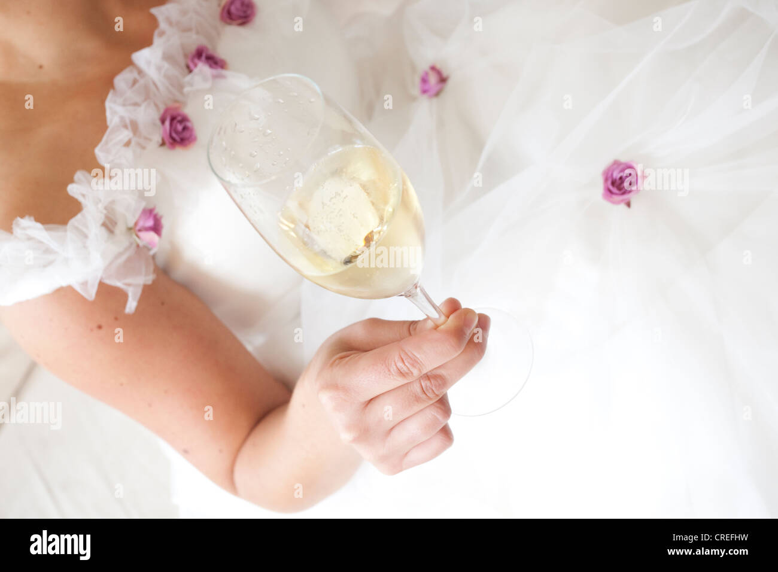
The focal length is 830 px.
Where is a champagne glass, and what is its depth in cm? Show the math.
Location: (345, 214)
Edges: (233, 100), (516, 393)
Size in pixels = √((516 - 233)² + (393 - 100)²) = 407 px
Actual size ≈ 19.5 cm
Distance from the camera = focal length × actual size / size in pixels = 830 × 19.5 / 407 = 39.8 cm
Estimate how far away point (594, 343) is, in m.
0.522
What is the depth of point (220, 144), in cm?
39.6
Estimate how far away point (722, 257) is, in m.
0.496
